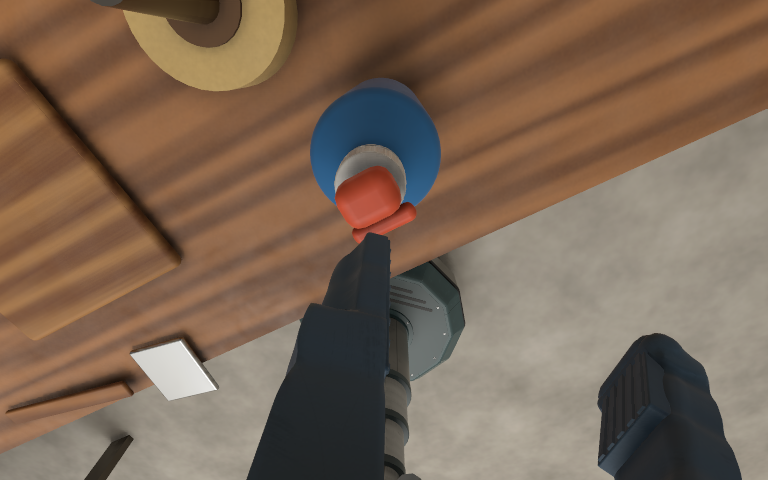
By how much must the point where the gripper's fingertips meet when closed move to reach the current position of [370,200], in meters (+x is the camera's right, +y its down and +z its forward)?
(-0.005, -0.031, 0.024)

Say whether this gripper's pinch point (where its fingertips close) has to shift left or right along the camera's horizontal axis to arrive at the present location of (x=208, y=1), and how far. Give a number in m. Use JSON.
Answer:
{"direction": "left", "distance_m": 0.134}

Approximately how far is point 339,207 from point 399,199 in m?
0.03

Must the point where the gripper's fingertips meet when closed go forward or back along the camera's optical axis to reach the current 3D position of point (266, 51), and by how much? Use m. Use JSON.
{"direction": "forward", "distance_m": 0.178}

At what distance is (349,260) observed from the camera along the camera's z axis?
133mm

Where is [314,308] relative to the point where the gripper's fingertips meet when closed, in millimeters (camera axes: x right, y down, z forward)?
(-15, 3, -60)

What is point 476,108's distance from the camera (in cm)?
39.0

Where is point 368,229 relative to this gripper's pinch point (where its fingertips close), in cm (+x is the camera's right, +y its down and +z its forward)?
(-0.7, -1.8, 3.9)

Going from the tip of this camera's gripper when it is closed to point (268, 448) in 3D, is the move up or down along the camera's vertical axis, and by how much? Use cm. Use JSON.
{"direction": "down", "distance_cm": 1.8}

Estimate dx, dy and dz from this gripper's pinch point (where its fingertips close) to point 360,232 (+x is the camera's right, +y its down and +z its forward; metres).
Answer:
(-0.011, -0.017, 0.040)

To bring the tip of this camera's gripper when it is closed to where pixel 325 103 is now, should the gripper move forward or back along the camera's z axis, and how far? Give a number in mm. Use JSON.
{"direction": "forward", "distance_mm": 241}

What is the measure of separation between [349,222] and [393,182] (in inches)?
1.11

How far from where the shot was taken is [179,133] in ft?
1.33

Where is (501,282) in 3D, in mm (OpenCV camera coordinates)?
(412, 149, 1334)

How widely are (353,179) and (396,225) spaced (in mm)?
31

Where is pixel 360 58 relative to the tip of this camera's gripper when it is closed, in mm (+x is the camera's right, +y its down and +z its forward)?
(-22, -191, 222)

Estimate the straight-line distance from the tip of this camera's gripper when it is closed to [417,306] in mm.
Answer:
1015

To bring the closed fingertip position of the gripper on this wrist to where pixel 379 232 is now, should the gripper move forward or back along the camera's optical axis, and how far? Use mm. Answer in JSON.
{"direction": "forward", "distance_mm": 40}

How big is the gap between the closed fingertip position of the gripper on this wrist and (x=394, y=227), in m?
0.04

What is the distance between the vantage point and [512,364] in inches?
58.74
